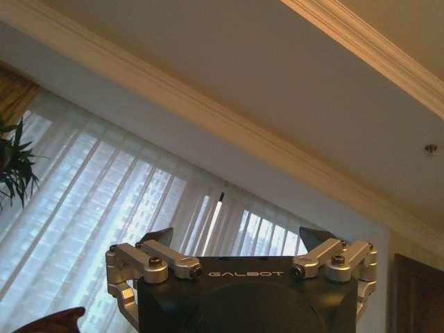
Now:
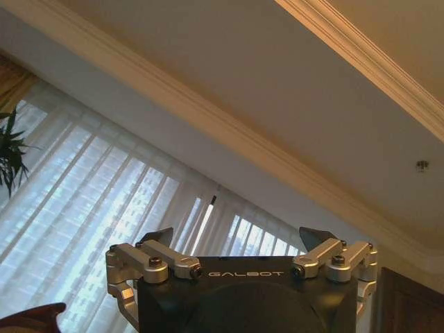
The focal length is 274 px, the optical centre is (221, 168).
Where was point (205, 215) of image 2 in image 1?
[214, 212]
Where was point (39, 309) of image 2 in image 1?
[60, 314]
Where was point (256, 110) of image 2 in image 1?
[259, 105]
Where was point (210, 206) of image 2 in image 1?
[219, 203]
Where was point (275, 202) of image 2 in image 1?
[284, 196]
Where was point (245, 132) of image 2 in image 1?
[250, 128]
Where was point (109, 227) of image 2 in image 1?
[120, 230]
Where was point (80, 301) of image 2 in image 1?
[97, 303]
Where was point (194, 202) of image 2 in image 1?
[203, 200]
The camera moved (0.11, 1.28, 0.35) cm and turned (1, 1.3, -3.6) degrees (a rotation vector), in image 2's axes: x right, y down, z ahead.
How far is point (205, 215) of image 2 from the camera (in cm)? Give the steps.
Match in image 1: (214, 212)
Lens distortion: small
Without the rotation = (214, 212) rotated by (-1, -1.3, 3.6) degrees = (205, 216)
Shift in y = 216 - 215 = 1 px, too small to triangulate
Estimated depth: about 281.9 cm
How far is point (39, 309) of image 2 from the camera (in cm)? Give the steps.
Match in image 1: (60, 314)
Lens distortion: small
Without the rotation = (60, 314) rotated by (-1, -1.3, 3.6) degrees = (41, 311)
Shift in x = 41 - 39 = 2 px, too small to triangulate
Estimated depth: about 153.4 cm
